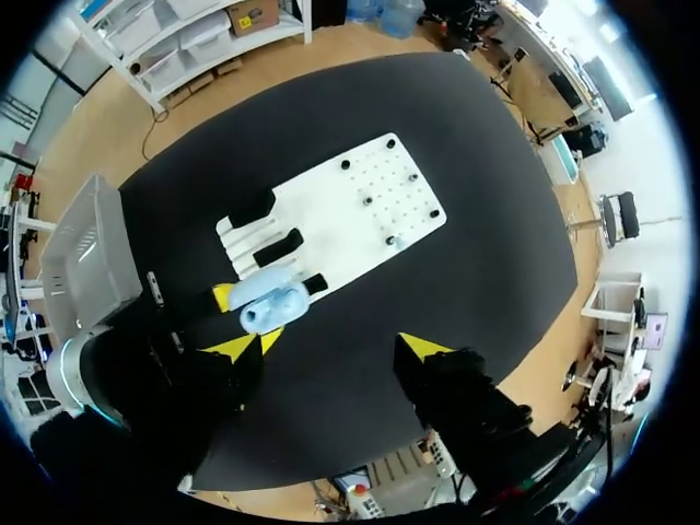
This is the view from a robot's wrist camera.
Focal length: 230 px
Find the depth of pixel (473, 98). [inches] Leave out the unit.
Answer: 13.6
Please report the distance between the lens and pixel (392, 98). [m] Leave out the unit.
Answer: 0.329
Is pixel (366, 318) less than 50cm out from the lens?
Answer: yes
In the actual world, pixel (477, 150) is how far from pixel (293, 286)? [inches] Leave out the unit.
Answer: 15.9
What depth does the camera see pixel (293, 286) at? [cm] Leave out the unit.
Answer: 15.0
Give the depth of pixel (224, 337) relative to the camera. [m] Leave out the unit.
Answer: 0.287
